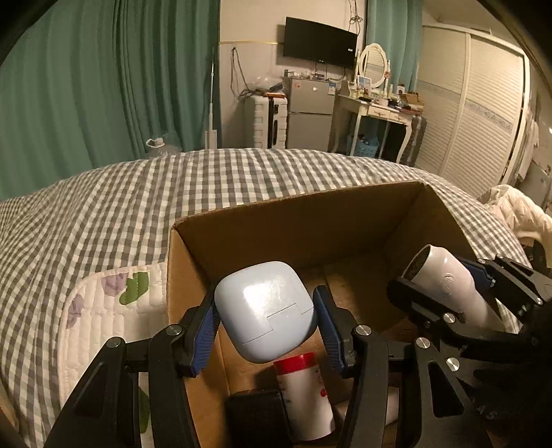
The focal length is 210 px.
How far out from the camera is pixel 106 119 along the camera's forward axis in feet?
3.567

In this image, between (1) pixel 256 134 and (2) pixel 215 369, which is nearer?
(2) pixel 215 369

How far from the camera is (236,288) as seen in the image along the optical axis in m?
0.094

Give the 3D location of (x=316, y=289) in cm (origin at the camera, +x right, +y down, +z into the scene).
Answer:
(2.6, 2.8, 10.8)

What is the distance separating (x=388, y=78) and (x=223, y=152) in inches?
93.94

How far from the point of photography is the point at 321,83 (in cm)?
134.7

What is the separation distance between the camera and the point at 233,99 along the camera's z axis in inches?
64.39

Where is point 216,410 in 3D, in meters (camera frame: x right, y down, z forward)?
(-0.032, 0.109, 0.096)

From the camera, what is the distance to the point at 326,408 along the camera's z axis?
0.380ft

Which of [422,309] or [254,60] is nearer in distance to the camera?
[422,309]

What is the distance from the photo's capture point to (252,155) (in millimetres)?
359

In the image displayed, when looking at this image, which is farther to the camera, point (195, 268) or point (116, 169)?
point (116, 169)

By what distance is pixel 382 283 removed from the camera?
0.210 metres

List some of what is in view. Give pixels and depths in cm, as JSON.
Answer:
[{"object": "open cardboard box", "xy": [297, 224], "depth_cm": 15.8}, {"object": "bed", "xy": [173, 193], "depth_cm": 28.6}]

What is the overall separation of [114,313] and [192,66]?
205.8 centimetres

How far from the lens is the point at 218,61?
4.464 feet

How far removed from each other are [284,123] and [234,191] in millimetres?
1484

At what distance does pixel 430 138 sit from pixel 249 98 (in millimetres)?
1990
